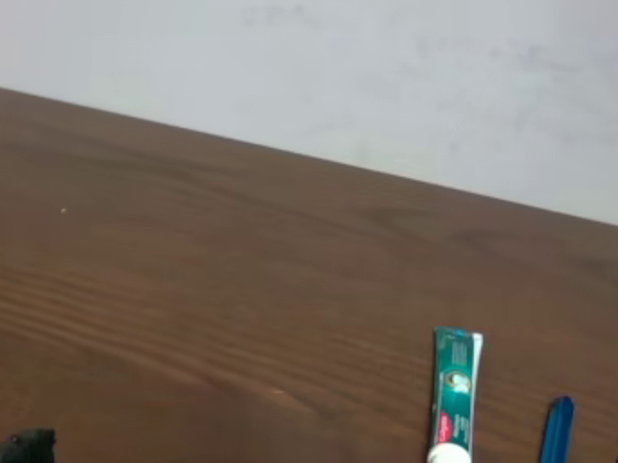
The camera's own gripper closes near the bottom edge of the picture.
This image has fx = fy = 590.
Is it a move to the right to line the TCP up with the toothpaste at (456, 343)? Return JSON. -> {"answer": true}
Would moving the gripper 20 in in its pointing direction leave it still before the toothpaste? Return JSON. -> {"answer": false}
